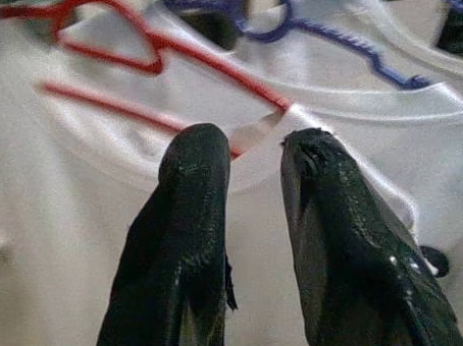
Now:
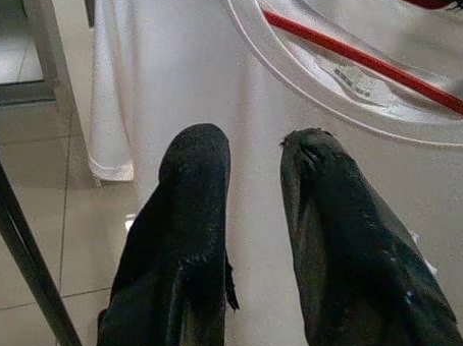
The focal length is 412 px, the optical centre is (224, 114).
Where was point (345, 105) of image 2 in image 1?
hidden
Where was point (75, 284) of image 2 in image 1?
out of view
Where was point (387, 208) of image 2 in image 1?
on the gripper
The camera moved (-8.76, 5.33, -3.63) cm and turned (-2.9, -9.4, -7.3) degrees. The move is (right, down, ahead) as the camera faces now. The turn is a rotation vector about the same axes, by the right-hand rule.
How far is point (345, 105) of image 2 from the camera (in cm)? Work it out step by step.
Match in image 1: hidden, so can't triangulate
Depth: about 24.2 cm
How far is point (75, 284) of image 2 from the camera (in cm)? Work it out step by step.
Match in image 1: out of view, so can't triangulate
Depth: about 89.4 cm
